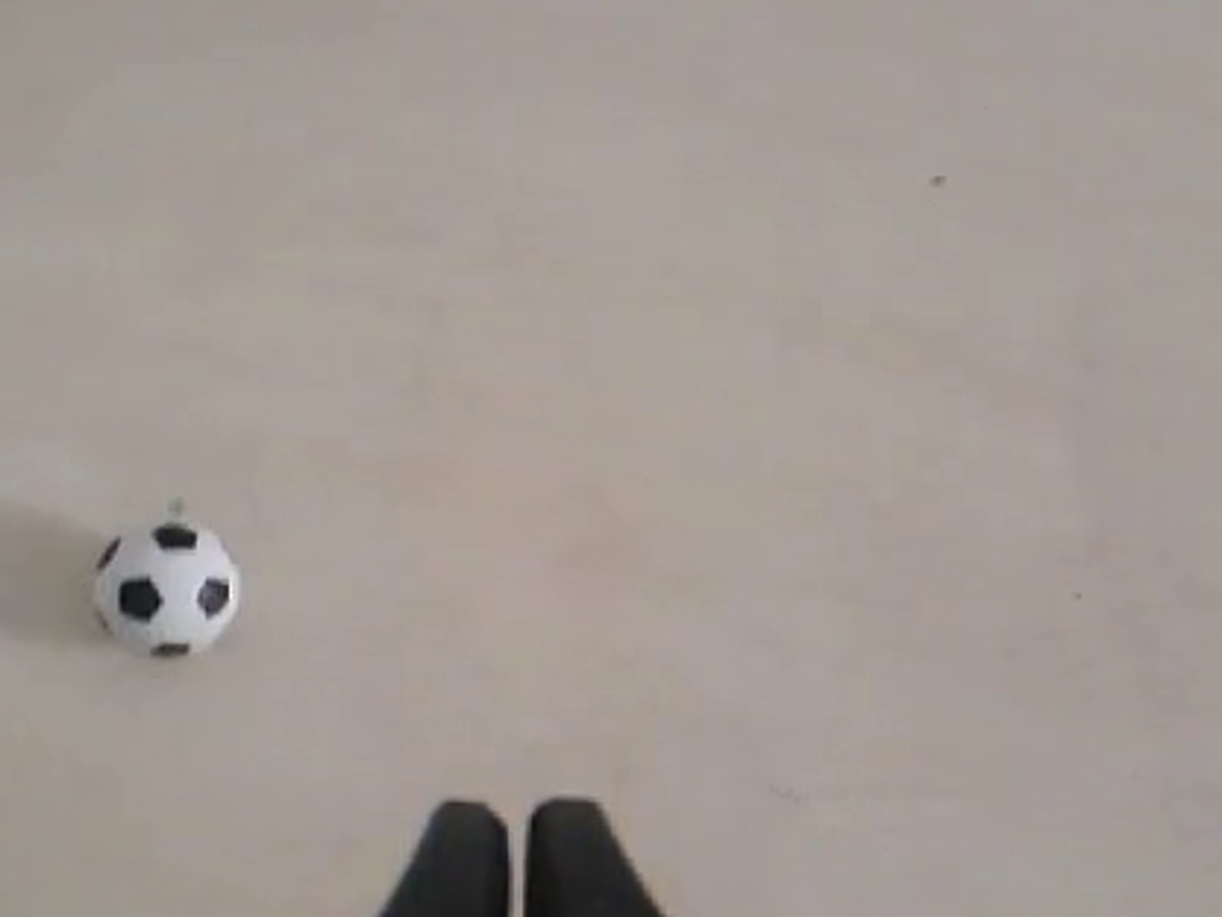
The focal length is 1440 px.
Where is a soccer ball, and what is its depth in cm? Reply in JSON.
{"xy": [165, 592], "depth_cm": 34.9}
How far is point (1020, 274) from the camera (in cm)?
45.8
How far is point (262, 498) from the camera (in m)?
0.400
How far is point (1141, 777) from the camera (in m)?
0.382
